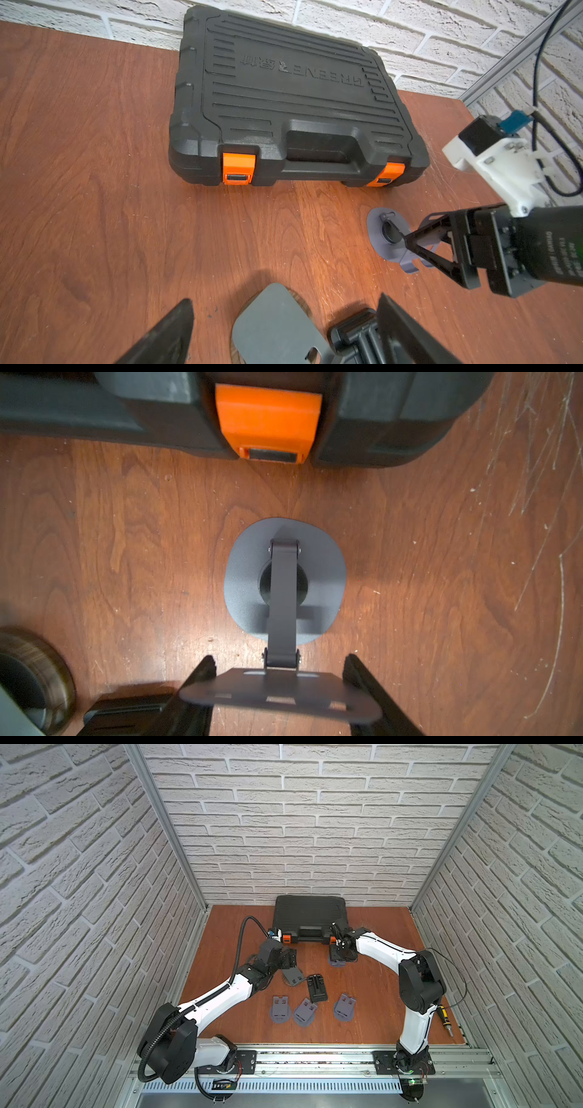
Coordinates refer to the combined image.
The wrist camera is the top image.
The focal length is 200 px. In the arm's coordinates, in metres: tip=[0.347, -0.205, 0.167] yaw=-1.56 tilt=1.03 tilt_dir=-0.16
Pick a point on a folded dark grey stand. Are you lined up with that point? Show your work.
Folded dark grey stand: at (270, 325)
Going straight down, the gripper lands at: (251, 310)
Offset right in the image ≈ 0.020 m
Offset up in the image ≈ -0.012 m
Image right, in the arm's axes = (cos(yaw), sin(yaw)) = (cos(-1.56), sin(-1.56)) = (0.011, -1.000)
Image up, in the arm's axes = (-sin(yaw), cos(yaw)) = (1.000, 0.011)
Move = offset right × image right + offset up × image up = 0.020 × (0.011, -1.000) + (-0.012) × (1.000, 0.011) = (-0.012, -0.020) m
New position = tip + move = (0.347, -0.205) + (-0.012, -0.020) = (0.335, -0.225) m
Length of the move = √((-0.012)² + (-0.020)²) = 0.023 m
Lined up (within 0.02 m)? 0.023 ≥ 0.02, so no
